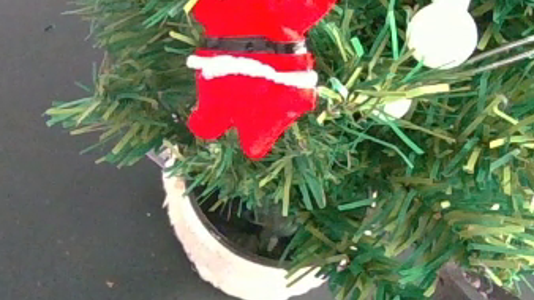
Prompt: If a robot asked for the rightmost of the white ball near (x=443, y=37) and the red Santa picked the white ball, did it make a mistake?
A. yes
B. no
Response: B

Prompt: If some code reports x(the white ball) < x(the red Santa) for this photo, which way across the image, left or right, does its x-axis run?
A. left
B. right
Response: A

